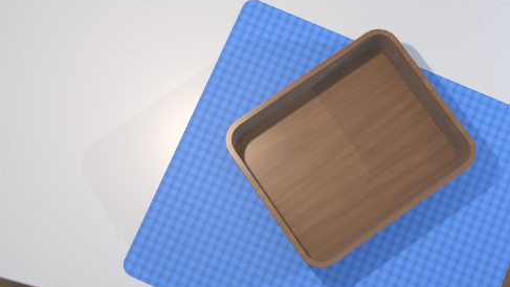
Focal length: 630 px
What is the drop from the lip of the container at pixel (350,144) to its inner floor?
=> 60 mm
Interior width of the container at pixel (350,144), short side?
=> 188 mm
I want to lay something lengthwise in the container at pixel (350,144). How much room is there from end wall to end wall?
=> 231 mm
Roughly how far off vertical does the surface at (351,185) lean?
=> 90°
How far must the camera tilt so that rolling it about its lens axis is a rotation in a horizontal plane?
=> 9°
